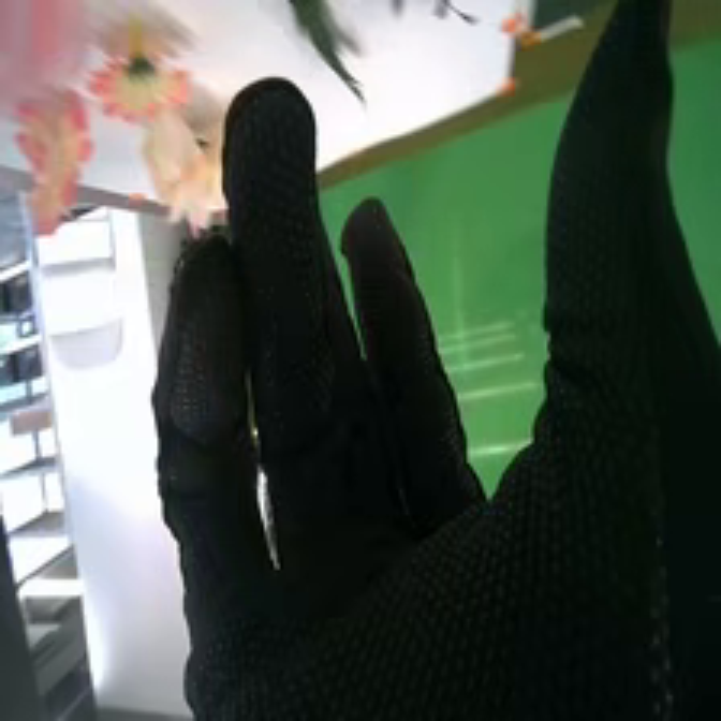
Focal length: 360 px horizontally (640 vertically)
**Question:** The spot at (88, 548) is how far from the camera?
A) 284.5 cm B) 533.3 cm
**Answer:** A

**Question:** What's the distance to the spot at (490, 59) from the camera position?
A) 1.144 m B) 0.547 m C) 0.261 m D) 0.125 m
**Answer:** C

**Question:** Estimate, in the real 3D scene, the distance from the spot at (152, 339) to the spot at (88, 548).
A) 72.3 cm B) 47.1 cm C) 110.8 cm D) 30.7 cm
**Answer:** C

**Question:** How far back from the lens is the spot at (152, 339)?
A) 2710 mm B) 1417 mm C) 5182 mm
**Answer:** A

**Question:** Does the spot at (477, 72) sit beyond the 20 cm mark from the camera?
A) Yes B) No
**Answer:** A

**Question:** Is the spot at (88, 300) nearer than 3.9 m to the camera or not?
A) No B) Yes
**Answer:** B

